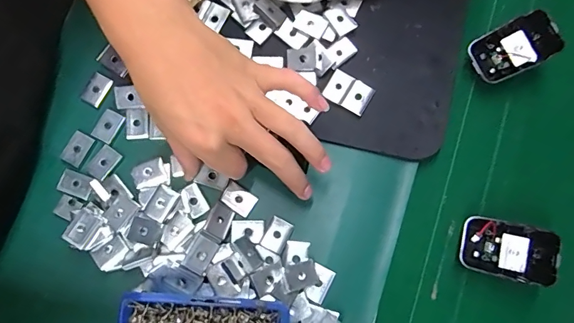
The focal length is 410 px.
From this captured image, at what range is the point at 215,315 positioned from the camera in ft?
0.958

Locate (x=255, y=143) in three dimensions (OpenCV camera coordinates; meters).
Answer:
(-0.022, -0.013, 0.284)

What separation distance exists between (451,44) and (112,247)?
0.343 m

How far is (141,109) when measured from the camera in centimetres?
36.2

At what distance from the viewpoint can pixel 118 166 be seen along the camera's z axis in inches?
14.04

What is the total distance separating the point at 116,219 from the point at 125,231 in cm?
1.3

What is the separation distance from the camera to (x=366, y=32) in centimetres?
37.7

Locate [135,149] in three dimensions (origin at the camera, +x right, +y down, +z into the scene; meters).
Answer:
(-0.132, -0.010, 0.359)

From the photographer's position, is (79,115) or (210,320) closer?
(210,320)

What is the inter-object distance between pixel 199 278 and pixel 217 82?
0.517 ft

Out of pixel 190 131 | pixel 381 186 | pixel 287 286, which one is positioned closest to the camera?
pixel 190 131

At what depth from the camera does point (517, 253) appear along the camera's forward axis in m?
0.334

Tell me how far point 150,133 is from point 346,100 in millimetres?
174

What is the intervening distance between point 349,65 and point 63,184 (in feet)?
0.885

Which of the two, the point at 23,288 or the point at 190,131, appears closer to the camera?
the point at 190,131

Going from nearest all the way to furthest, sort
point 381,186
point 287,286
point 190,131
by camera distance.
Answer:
point 190,131 < point 287,286 < point 381,186

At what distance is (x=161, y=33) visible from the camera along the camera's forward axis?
10.33 inches

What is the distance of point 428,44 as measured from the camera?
0.379 m

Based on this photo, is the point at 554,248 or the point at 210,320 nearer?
the point at 210,320

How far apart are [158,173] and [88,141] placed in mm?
71

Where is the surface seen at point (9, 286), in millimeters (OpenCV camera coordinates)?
(-231, 104, 344)

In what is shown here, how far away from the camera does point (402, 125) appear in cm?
36.4

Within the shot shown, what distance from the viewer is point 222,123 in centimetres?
27.2
